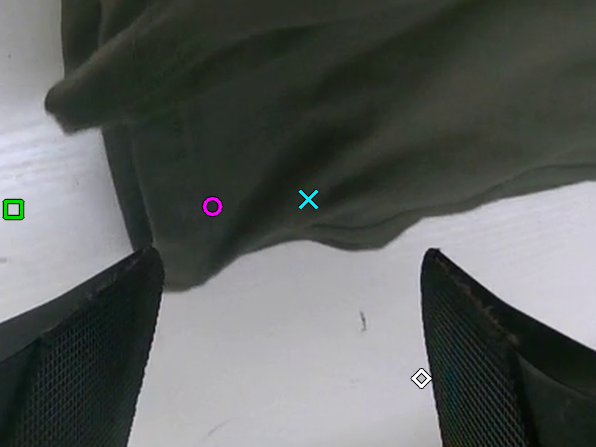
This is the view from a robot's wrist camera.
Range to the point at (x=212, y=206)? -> Around 200 mm.
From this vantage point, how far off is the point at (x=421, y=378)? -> Around 301 mm.
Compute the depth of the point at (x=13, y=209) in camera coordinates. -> Around 185 mm.
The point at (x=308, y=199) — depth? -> Around 208 mm.
